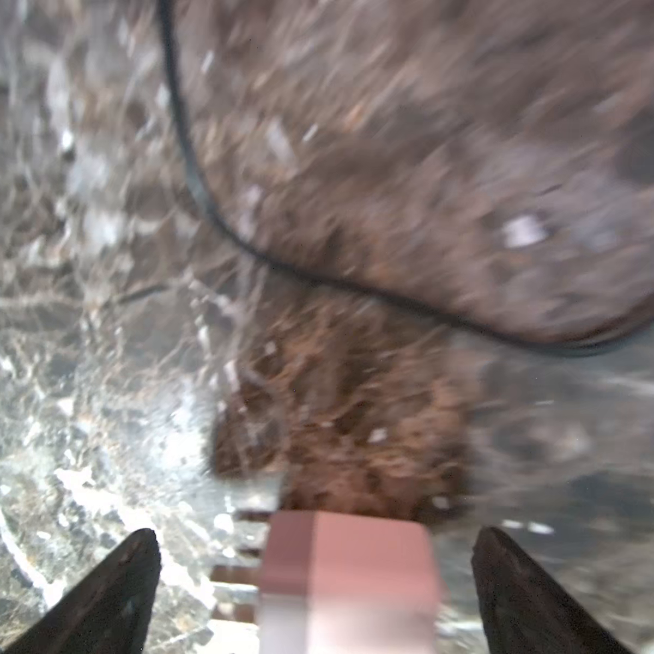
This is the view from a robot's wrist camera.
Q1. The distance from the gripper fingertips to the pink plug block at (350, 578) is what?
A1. 0.011 metres.

